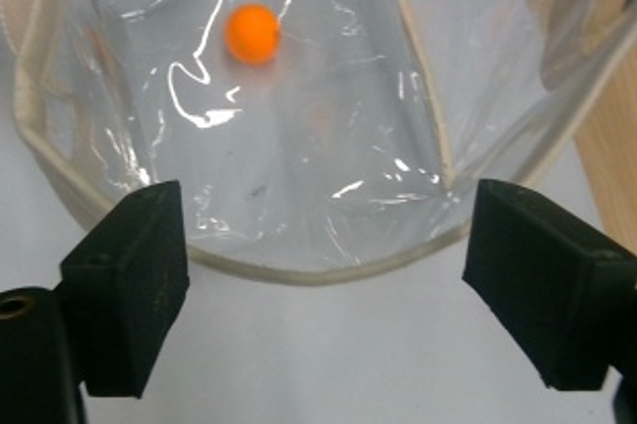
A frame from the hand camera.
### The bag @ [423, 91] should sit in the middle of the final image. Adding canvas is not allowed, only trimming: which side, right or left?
Left

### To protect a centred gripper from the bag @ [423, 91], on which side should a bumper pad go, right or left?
Right

